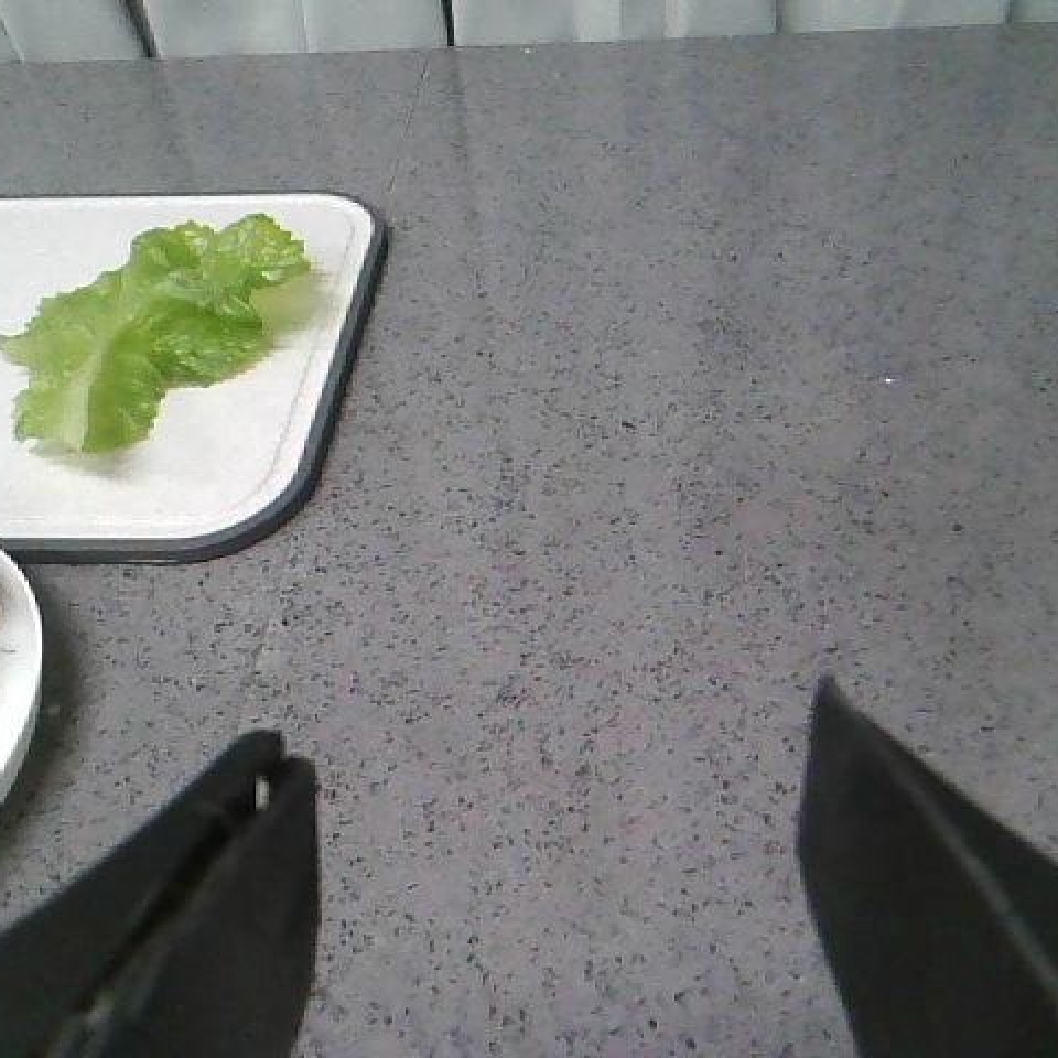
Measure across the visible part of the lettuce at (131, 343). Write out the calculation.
True span ≈ 14.0 cm
Edges: (13, 423), (291, 236)
Span in pixels = sqrt((291 - 13)^2 + (423 - 236)^2) = 335 px
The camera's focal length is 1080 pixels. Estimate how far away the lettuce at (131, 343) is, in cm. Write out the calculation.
Depth = focal length * true span / span in pixels = 1080 * 14.0 / 335 = 45.1 cm
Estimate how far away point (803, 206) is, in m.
0.53
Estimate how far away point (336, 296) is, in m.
0.49
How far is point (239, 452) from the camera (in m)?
0.42
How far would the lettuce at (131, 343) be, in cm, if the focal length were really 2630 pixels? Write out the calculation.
Depth = focal length * true span / span in pixels = 2630 * 14.0 / 335 = 109.9 cm
